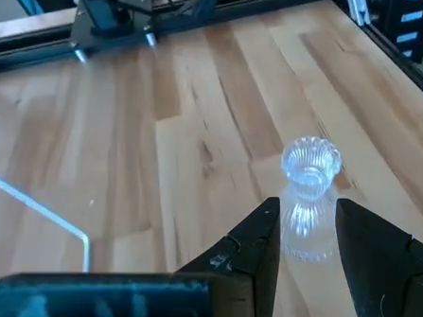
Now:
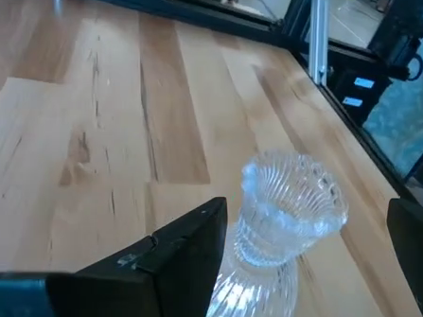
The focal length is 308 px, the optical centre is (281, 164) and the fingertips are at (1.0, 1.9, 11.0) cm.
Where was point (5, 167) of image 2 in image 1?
[176, 179]
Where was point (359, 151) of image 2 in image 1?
[405, 83]
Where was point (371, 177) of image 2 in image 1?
[416, 103]
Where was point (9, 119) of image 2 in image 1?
[167, 149]
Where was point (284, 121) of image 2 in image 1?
[333, 79]
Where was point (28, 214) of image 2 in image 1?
[196, 200]
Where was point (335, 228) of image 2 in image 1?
[338, 171]
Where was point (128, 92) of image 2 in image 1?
[217, 103]
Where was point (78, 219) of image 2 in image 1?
[219, 195]
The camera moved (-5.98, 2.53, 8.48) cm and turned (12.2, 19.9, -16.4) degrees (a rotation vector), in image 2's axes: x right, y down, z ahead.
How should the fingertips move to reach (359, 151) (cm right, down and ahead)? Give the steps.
In image 1: (405, 83)
Lens distortion: small
Without the rotation = (405, 83) rotated by (-12.2, -19.9, 16.4) degrees = (298, 173)
Shift in x = 298 - 359 = -61 px
Pixels from centre = 298 - 281 = 17 px
Depth = (focal length * move right - pixels from centre * move ahead) / shift = (308 * (-5.98) - 17 * 8.48) / (-61) = (-1841.84 - 144.16) / (-61) = -1986 / (-61) = 32.6 cm
Right of the camera = (x - centre x) * depth / focal length = (359 - 281) * 32.6 / 308 = 8.3 cm
Down from the camera = (y - centre y) * depth / focal length = (151 - 164) * 32.6 / 308 = -1.4 cm
Offset = (right, down, depth) - fingertips = (8.3, -1.4, 32.6) - (1.0, 1.9, 11.0) = (7.3, -3.3, 21.6) cm
Between the fingers? no
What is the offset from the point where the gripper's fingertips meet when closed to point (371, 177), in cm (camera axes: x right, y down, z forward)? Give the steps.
In image 1: (416, 103)
Lens distortion: small
Without the rotation = (416, 103) rotated by (-12.2, -19.9, 16.4) degrees = (303, 194)
Shift in x = 303 - 371 = -68 px
Pixels from centre = 303 - 281 = 22 px
Depth = (focal length * move right - pixels from centre * move ahead) / shift = (308 * (-5.98) - 22 * 8.48) / (-68) = (-1841.84 - 186.56) / (-68) = -2028.4 / (-68) = 29.8 cm
Right of the camera = (x - centre x) * depth / focal length = (371 - 281) * 29.8 / 308 = 8.7 cm
Down from the camera = (y - centre y) * depth / focal length = (177 - 164) * 29.8 / 308 = 1.3 cm
Offset = (right, down, depth) - fingertips = (8.7, 1.3, 29.8) - (1.0, 1.9, 11.0) = (7.7, -0.6, 18.8) cm
Between the fingers? no
